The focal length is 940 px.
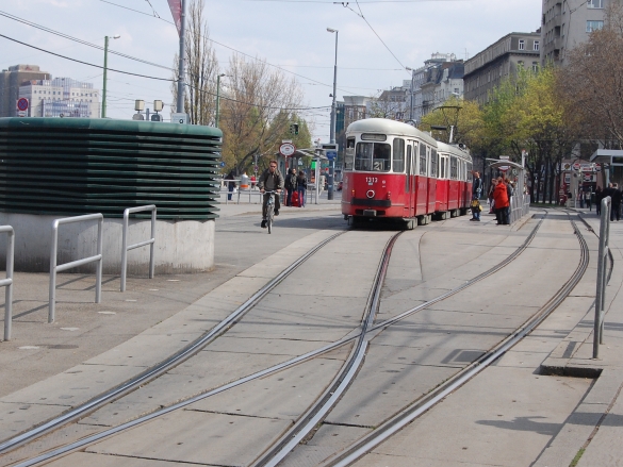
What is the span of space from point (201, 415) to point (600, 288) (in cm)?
429

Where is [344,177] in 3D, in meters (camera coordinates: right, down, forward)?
(0.93, -1.60, 26.64)

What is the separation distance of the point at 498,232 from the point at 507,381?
20.1 m

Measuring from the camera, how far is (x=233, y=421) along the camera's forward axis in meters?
6.36

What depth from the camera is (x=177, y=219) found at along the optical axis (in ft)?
46.0

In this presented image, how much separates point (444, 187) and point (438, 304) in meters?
22.3

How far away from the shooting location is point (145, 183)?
1368cm

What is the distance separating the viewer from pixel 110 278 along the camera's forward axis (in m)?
13.2

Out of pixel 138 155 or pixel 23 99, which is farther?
pixel 23 99

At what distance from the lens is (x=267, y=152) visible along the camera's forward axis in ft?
221

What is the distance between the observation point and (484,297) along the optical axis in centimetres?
1344

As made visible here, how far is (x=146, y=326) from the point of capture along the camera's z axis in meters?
9.99

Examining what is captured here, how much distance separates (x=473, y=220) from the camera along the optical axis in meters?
34.5

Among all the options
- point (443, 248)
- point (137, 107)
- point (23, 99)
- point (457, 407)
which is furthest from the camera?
point (137, 107)

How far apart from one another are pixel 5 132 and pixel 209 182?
10.2 feet

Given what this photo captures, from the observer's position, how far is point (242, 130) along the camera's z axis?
65948mm

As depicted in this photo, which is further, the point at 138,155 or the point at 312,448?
the point at 138,155

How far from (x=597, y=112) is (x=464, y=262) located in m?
40.3

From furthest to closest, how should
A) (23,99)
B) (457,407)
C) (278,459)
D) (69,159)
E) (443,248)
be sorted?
(23,99), (443,248), (69,159), (457,407), (278,459)

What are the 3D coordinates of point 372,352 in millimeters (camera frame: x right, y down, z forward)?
(587, 1155, 9137)

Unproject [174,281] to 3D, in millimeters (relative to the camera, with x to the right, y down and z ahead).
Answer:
(-1969, 687, 13440)

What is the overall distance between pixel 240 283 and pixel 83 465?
8356mm

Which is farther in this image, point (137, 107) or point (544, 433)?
point (137, 107)
